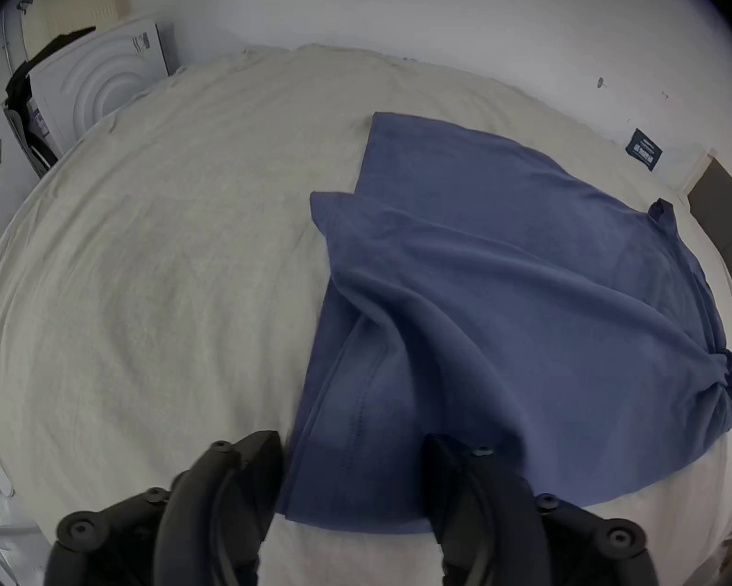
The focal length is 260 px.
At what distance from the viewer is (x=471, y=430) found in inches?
4.97

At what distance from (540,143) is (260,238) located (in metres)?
0.371

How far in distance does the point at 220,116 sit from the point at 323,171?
20.6 centimetres

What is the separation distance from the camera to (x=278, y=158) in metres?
0.197

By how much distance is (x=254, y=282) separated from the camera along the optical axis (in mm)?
138

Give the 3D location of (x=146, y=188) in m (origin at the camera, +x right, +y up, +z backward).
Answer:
(-0.201, 0.104, -0.180)

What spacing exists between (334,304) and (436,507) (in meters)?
0.116

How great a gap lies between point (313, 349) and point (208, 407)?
5.9 centimetres

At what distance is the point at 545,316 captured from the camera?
16.8 centimetres

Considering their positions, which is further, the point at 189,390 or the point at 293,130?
the point at 293,130

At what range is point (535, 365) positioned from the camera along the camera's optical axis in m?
0.151

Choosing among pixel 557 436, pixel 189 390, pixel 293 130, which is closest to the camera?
pixel 189 390

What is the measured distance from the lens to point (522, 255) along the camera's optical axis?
180mm

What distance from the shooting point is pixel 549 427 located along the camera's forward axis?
0.131 m

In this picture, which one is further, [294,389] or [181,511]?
[294,389]

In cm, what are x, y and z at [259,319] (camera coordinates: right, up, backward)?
(-5.4, -1.3, -12.8)

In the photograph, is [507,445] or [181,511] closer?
[181,511]

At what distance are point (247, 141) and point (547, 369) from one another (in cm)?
31.4

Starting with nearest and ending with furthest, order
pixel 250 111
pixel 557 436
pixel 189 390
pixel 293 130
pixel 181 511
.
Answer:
1. pixel 181 511
2. pixel 189 390
3. pixel 557 436
4. pixel 293 130
5. pixel 250 111

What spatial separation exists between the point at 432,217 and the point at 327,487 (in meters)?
0.170

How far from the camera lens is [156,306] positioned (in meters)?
0.126

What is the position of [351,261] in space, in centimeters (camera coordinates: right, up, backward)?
(-0.8, 1.8, -14.6)

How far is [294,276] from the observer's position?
0.464ft
